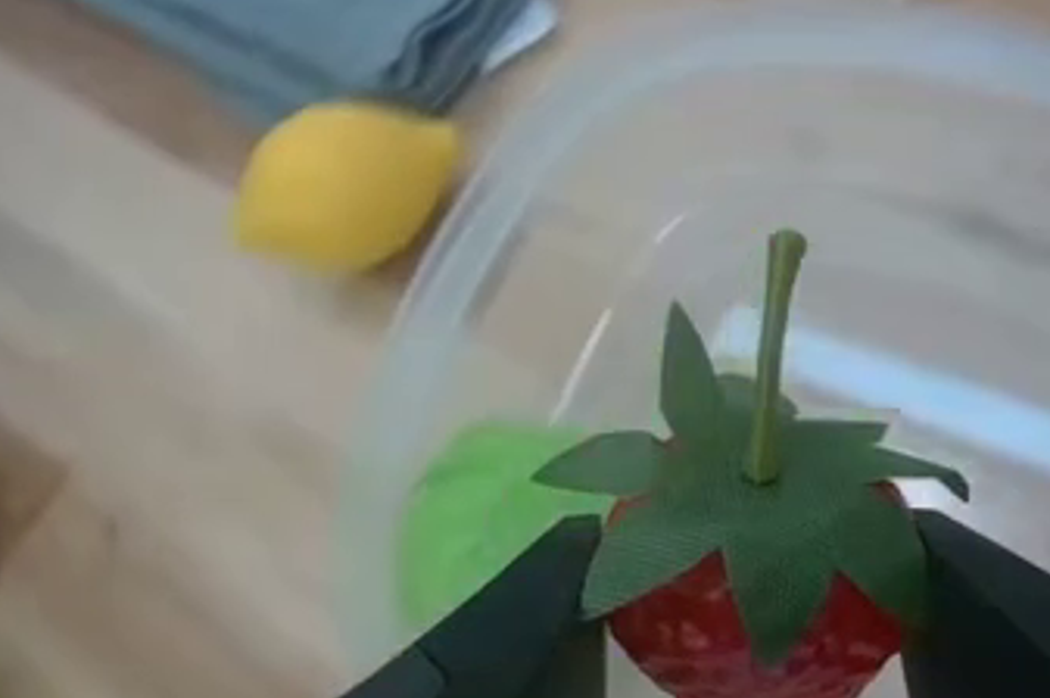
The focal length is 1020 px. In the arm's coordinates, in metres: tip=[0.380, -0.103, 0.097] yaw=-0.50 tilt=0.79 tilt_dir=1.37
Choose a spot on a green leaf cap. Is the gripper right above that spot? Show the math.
Green leaf cap: pixel (752, 490)
Spot straight below the gripper: (752, 547)
Offset right in the image: about 0.002 m
Offset up in the image: about 0.002 m
Image right, in the arm's axes = (cos(yaw), sin(yaw)) = (cos(-0.50), sin(-0.50)) = (0.878, -0.479)
Image up, in the arm's axes = (-sin(yaw), cos(yaw)) = (0.479, 0.878)
Move = offset right * image right + offset up * image up = 0.002 * (0.878, -0.479) + 0.002 * (0.479, 0.878) = (0.003, 0.001) m
Goal = tip + move = (0.380, -0.103) + (0.003, 0.001) = (0.383, -0.102) m
Length of the move = sqrt(0.003^2 + 0.001^2) = 0.003 m
Lined up (within 0.02 m)? 0.003 < 0.02, so yes
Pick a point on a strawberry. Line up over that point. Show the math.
Strawberry: pixel (752, 587)
Spot straight below the gripper: (752, 547)
Offset right in the image: about 0.003 m
Offset up in the image: about -0.008 m
Image right, in the arm's axes = (cos(yaw), sin(yaw)) = (cos(-0.50), sin(-0.50)) = (0.878, -0.479)
Image up, in the arm's axes = (-sin(yaw), cos(yaw)) = (0.479, 0.878)
Move = offset right * image right + offset up * image up = 0.003 * (0.878, -0.479) + (-0.008) * (0.479, 0.878) = (-0.001, -0.008) m
Goal = tip + move = (0.380, -0.103) + (-0.001, -0.008) = (0.379, -0.111) m
Length of the move = sqrt((-0.001)^2 + (-0.008)^2) = 0.008 m
Lined up before moving (within 0.02 m)? 0.008 < 0.02, so yes
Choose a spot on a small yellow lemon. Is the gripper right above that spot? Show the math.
Small yellow lemon: pixel (350, 169)
Spot straight below the gripper: (752, 547)
Offset right in the image: about -0.113 m
Offset up in the image: about 0.118 m
Image right, in the arm's axes = (cos(yaw), sin(yaw)) = (cos(-0.50), sin(-0.50)) = (0.878, -0.479)
Image up, in the arm's axes = (-sin(yaw), cos(yaw)) = (0.479, 0.878)
Move = offset right * image right + offset up * image up = -0.113 * (0.878, -0.479) + 0.118 * (0.479, 0.878) = (-0.043, 0.158) m
Goal = tip + move = (0.380, -0.103) + (-0.043, 0.158) = (0.337, 0.055) m
Length of the move = sqrt((-0.043)^2 + 0.158^2) = 0.164 m
Lined up (within 0.02 m)? 0.164 >= 0.02, so no
